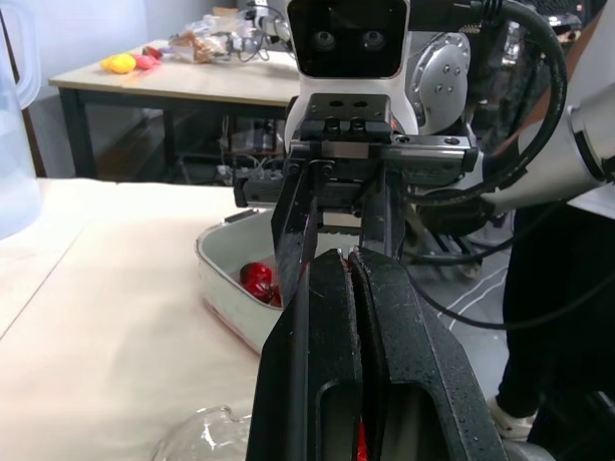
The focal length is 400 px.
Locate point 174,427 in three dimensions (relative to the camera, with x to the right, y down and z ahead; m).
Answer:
(-0.098, 0.144, 0.287)

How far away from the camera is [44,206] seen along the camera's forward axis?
1.779ft

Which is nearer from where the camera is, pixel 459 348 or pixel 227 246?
pixel 459 348

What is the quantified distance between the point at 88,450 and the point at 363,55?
301mm

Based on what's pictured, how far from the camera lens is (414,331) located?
0.063 metres

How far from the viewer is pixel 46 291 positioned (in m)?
0.402

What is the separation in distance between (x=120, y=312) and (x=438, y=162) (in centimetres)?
34.3

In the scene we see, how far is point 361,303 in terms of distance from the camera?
0.071 metres

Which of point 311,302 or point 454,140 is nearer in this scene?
point 311,302

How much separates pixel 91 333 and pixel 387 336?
0.371 metres

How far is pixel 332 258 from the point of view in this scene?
7.9cm

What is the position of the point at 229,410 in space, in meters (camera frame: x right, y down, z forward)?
(-0.060, 0.138, 0.301)

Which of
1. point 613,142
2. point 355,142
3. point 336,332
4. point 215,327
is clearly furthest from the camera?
point 215,327

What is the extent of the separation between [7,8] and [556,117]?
21.84 inches

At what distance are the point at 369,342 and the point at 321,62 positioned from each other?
0.134 m

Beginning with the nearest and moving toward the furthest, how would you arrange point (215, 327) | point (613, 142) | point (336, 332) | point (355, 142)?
point (336, 332) → point (355, 142) → point (613, 142) → point (215, 327)

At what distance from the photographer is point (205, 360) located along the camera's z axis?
34.1cm

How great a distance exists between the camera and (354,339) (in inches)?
2.42

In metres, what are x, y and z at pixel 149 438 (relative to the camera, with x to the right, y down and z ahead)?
(-0.112, 0.148, 0.278)

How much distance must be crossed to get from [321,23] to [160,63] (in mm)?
1389

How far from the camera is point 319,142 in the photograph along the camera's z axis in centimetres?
16.1

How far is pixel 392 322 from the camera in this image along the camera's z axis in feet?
0.209
